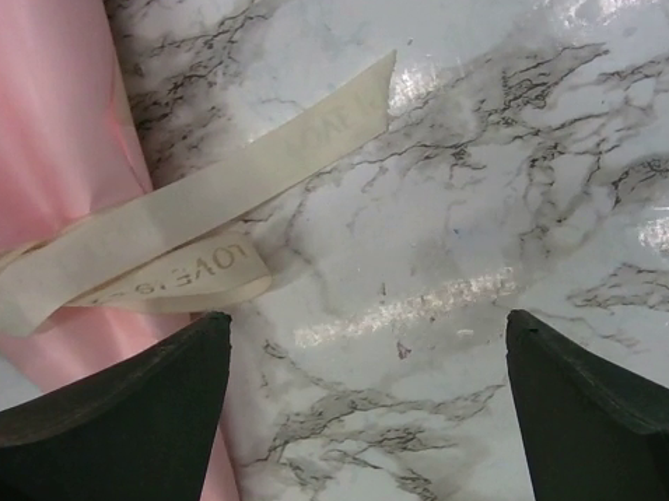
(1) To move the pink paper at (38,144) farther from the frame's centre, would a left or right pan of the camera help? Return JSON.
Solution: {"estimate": "right"}
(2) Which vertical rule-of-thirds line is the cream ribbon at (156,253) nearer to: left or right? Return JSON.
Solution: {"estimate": "left"}
